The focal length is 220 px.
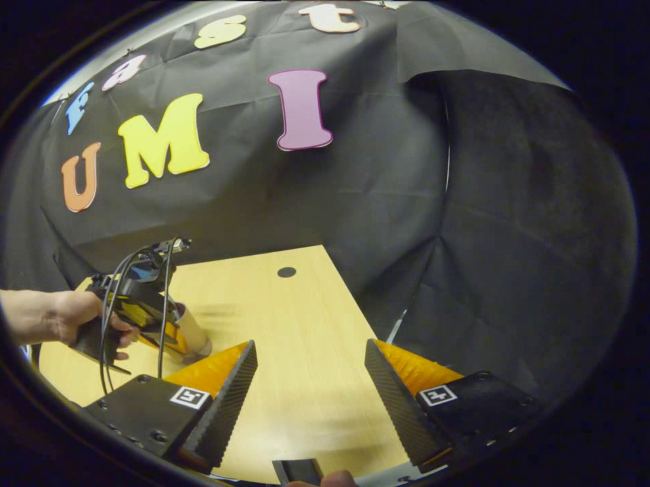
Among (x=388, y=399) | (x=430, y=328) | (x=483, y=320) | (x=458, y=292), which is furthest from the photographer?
(x=430, y=328)

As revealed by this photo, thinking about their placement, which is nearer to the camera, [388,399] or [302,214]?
[388,399]

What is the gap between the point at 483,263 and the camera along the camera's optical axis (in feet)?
1.76

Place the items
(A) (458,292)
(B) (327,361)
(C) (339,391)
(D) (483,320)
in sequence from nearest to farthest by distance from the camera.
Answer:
(C) (339,391) < (B) (327,361) < (D) (483,320) < (A) (458,292)

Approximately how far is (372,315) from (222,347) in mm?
750

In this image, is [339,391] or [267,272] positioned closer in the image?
[339,391]

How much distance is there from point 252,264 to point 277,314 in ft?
0.88

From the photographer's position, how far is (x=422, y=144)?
0.58m

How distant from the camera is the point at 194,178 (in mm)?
561

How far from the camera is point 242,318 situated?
423 millimetres

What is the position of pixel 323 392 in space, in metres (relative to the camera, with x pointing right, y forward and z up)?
(0.003, 0.263, -0.261)

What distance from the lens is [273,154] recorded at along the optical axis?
0.57m

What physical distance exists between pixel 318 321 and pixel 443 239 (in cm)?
54.3

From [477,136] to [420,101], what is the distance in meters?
0.23

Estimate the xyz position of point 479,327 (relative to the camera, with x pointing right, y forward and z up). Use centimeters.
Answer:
(52.6, 54.2, -31.0)

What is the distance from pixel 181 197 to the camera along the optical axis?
57.3 centimetres

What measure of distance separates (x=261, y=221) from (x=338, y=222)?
25.1cm

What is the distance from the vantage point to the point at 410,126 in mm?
566

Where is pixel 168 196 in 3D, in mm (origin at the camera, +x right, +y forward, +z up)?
(-499, 558, 179)

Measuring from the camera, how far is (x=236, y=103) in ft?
1.57

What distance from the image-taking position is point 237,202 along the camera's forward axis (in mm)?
627

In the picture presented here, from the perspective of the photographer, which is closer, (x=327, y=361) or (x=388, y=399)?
(x=388, y=399)

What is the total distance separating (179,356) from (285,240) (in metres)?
0.53
